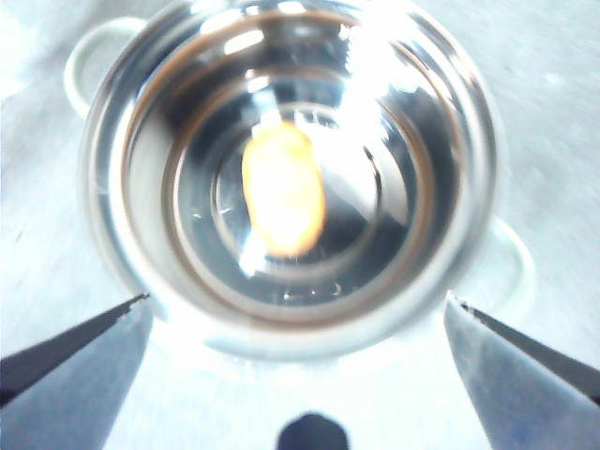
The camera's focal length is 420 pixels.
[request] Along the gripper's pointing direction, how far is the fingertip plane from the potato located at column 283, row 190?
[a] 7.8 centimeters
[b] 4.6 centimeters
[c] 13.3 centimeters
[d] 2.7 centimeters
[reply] [c] 13.3 centimeters
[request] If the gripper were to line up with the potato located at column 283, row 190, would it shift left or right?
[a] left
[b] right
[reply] [a] left
